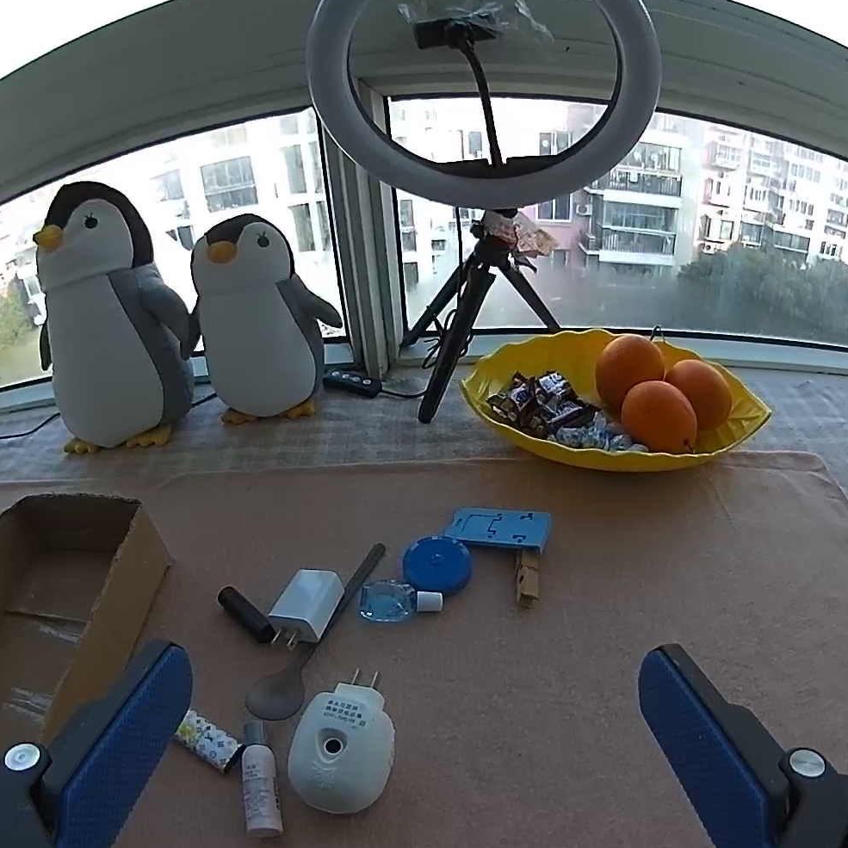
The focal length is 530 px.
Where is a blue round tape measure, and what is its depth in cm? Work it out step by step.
Location: (436, 563)
Endpoints: (403, 558), (471, 569)
Size in pixels = √((471 − 403)² + (569 − 558)²) = 69 px
Real size ≈ 5.0 cm
Distance = focal length × real size ÷ size in pixels = 530 × 5.0 ÷ 69 = 38.4 cm
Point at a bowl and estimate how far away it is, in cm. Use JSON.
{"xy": [571, 353], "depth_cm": 54.5}
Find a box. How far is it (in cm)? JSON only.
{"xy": [34, 629], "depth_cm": 35.5}
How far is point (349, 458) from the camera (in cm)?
50.1
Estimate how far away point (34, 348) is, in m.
0.629
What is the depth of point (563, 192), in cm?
37.5
